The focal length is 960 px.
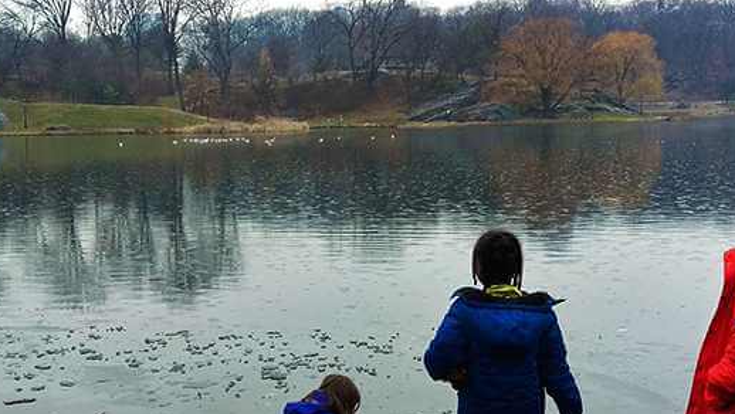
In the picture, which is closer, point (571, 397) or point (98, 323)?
point (571, 397)

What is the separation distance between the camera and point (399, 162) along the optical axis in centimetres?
4336

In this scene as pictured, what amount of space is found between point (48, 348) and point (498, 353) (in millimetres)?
8508

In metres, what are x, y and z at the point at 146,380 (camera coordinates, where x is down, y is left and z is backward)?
(1.92, 2.44, -10.47)

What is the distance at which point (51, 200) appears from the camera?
1145 inches

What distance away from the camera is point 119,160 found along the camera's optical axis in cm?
4730

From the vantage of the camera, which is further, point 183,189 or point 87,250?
point 183,189

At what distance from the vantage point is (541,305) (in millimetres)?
4931

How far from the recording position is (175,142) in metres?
67.3

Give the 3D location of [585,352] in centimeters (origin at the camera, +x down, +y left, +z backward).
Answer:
(172, -256, -1133)

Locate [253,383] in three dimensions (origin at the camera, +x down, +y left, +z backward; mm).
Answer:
(1914, 1239, -10290)

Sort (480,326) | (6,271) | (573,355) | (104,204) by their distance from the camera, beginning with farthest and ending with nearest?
(104,204), (6,271), (573,355), (480,326)

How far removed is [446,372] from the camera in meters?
5.03

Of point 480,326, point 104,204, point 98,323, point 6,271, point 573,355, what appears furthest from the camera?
point 104,204

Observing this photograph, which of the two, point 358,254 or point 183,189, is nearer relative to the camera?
point 358,254

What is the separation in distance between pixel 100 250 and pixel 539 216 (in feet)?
34.2

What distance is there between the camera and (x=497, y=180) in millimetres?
33191

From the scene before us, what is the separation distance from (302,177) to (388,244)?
16.7 meters

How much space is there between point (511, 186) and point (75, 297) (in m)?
18.5

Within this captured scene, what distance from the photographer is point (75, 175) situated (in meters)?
38.7

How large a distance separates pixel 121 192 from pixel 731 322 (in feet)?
93.5

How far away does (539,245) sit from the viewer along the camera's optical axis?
19.1 metres

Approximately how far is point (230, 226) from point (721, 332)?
18982 mm
